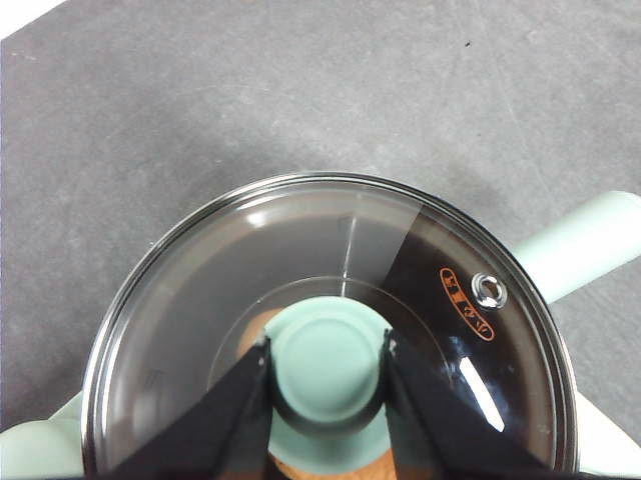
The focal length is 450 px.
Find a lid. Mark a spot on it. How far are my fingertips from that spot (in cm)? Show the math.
Where the fingertips would meet: pixel (331, 349), depth ≈ 12.3 cm
Lid: pixel (377, 244), depth ≈ 17.7 cm
Ahead = object depth - fingertip depth = 17.7 - 12.3 = 5.4 cm
Right of the fingertips ≈ 1.8 cm
Down from the fingertips ≈ -2.8 cm
Straight-line distance = √(ahead² + right² + down²) = √(5.4² + 1.8² + (-2.8)²) = 6.3 cm
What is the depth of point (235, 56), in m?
0.385
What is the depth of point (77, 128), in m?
0.359
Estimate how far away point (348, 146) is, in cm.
35.2
